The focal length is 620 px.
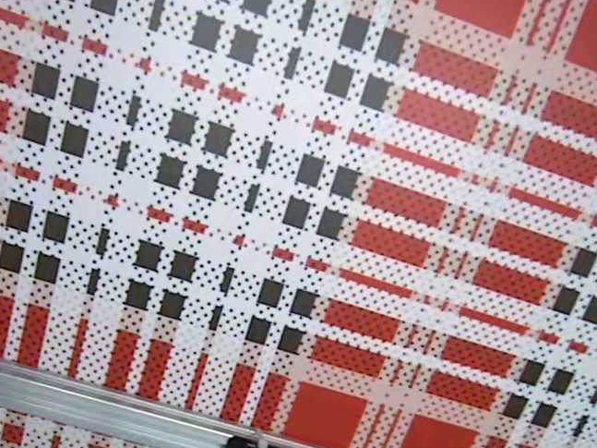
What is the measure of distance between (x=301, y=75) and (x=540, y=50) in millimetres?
190

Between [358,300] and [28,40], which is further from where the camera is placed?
[358,300]

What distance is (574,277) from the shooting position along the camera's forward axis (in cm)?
59.2

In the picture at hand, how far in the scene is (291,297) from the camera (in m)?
0.547

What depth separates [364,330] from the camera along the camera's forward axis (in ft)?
1.854

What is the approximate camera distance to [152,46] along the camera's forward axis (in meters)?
0.496

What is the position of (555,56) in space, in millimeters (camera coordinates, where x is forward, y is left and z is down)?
(557, -198, -117)

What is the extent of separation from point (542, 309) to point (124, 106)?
400 mm

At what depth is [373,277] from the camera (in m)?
0.558

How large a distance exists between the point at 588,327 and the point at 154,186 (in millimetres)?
408

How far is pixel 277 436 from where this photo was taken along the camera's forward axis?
55.0 cm

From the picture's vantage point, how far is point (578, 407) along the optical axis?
616 millimetres

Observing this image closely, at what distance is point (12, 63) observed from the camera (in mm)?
477

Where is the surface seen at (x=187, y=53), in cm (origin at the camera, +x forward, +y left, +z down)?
(50.1, 8.9, -12.0)

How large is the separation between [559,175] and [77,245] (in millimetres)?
408

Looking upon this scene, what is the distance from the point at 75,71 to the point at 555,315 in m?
0.457

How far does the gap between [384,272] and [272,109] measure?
0.161 meters

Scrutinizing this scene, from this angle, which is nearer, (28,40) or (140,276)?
(28,40)

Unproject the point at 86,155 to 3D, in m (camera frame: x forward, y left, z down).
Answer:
(0.497, 0.172, -0.050)

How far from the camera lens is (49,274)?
504mm
